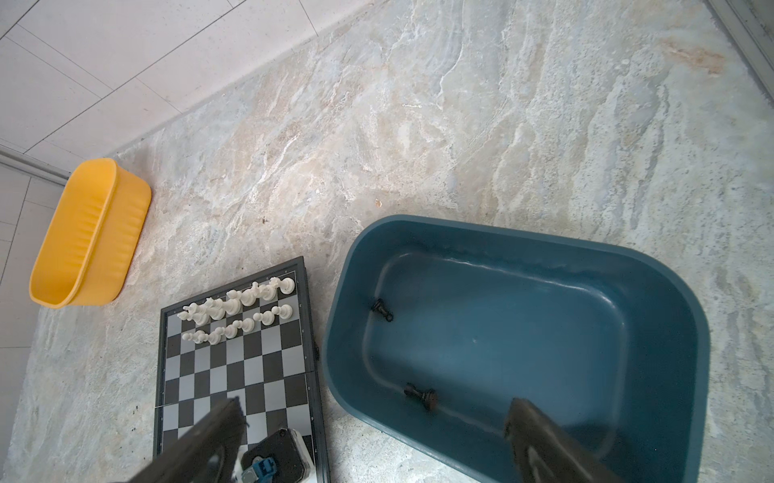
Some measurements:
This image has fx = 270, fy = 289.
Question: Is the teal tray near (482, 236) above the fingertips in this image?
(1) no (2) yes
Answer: 2

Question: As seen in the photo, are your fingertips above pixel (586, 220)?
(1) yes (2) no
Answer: 2

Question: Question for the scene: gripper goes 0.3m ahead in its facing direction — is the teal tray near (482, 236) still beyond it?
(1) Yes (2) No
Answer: 2

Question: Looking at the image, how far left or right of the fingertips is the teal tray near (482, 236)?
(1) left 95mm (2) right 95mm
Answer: 2

